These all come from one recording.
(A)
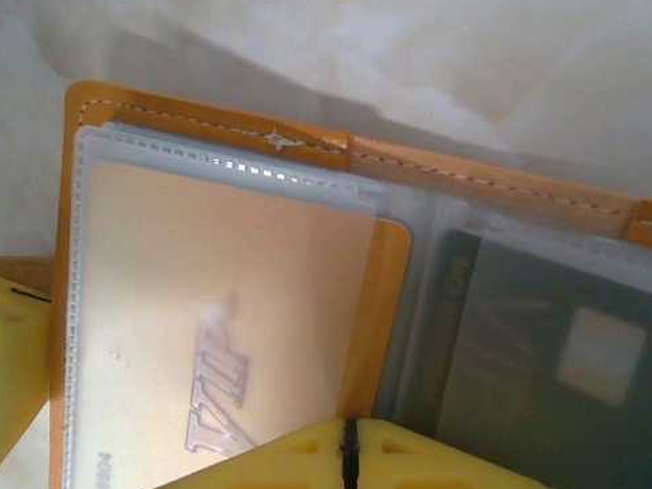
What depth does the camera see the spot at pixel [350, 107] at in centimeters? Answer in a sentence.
From the viewpoint of this photo, the spot at pixel [350, 107] is 9.1 cm away.

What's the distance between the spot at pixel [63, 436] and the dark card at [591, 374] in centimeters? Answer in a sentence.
The real-world distance between the spot at pixel [63, 436] and the dark card at [591, 374] is approximately 9.9 cm.

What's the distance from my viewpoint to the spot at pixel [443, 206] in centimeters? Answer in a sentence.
The picture puts the spot at pixel [443, 206] at a depth of 7.8 cm.

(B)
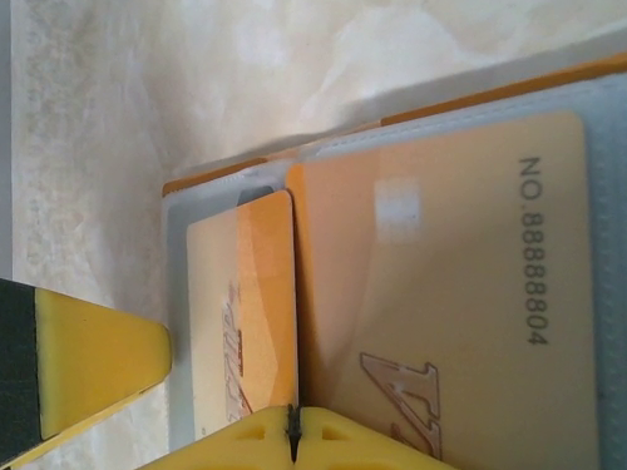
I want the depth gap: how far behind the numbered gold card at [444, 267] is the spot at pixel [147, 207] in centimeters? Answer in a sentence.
Measured from the camera, the spot at pixel [147, 207] sits behind the numbered gold card at [444, 267] by 11.9 cm.

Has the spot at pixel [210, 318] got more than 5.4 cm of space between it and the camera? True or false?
True.

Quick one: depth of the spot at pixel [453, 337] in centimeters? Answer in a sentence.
The spot at pixel [453, 337] has a depth from the camera of 7.3 cm.

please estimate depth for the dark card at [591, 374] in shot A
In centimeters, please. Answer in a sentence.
The camera is separated from the dark card at [591, 374] in shot A by 7.3 cm.

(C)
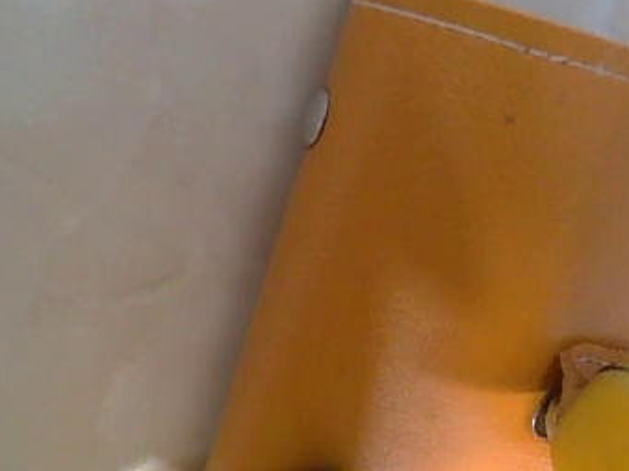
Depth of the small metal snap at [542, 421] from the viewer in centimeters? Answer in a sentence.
From the viewpoint of this photo, the small metal snap at [542, 421] is 10.4 cm away.

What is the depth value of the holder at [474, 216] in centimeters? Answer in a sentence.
The holder at [474, 216] lies at roughly 8.4 cm from the camera.

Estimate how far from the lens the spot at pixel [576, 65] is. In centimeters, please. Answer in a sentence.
Relative to the camera, the spot at pixel [576, 65] sits at a depth of 8.1 cm.

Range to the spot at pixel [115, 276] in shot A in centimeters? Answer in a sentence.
The z-distance from the camera to the spot at pixel [115, 276] in shot A is 9.1 cm.

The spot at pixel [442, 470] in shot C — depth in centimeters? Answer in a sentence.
From the look of it, the spot at pixel [442, 470] in shot C is 9.8 cm from the camera.

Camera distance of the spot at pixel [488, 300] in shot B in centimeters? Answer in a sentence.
The spot at pixel [488, 300] in shot B appears at a camera distance of 6.9 cm.

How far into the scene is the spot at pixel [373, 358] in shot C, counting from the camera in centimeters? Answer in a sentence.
The range from the camera to the spot at pixel [373, 358] in shot C is 8.7 cm.

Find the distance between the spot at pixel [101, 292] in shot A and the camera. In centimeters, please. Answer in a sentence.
The depth of the spot at pixel [101, 292] in shot A is 9.3 cm.

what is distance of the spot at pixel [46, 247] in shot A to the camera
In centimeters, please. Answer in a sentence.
The camera depth at the spot at pixel [46, 247] in shot A is 13.3 cm.

